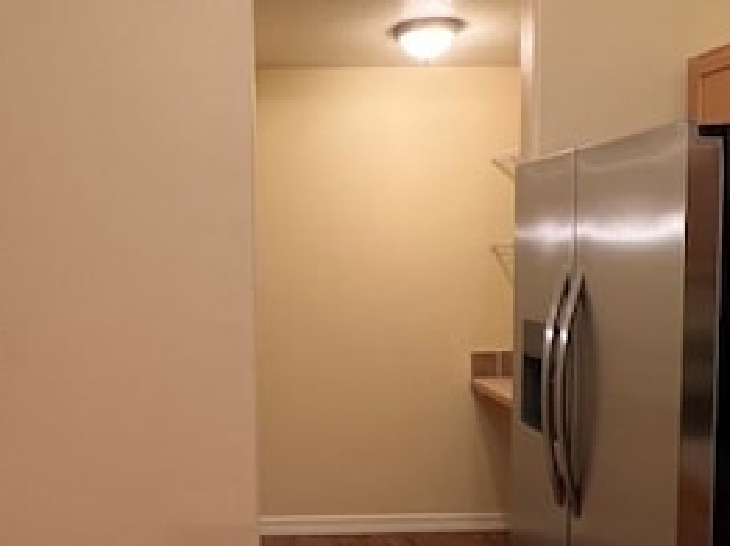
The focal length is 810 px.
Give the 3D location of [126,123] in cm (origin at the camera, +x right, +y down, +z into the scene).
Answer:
(-76, -47, 245)

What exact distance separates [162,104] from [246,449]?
44.6 inches

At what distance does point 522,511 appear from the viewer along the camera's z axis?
2.66 meters

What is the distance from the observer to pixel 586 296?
220 cm

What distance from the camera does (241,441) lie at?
8.40ft

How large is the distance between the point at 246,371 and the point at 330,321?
5.29 feet

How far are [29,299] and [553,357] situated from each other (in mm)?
1559

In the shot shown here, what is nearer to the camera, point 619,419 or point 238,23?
point 619,419

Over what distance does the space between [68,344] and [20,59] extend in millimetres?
900

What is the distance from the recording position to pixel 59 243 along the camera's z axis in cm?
242

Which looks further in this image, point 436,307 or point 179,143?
point 436,307

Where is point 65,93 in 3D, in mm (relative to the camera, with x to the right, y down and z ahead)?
(-943, -561, 2406)

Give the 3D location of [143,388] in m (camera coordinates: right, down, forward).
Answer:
(-0.72, 0.37, 2.49)

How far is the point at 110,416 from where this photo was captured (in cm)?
247

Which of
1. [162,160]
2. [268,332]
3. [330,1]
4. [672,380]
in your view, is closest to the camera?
[672,380]

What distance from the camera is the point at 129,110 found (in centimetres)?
245

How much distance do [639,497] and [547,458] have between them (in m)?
0.43

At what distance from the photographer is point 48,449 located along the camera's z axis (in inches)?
95.8

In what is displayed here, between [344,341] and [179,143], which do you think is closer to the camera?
[179,143]

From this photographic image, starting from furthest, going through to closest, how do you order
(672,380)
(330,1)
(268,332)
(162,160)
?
1. (268,332)
2. (330,1)
3. (162,160)
4. (672,380)

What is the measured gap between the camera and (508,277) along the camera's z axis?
14.0 ft

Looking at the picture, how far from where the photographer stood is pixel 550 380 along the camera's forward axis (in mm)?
2278

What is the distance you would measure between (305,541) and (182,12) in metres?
2.70
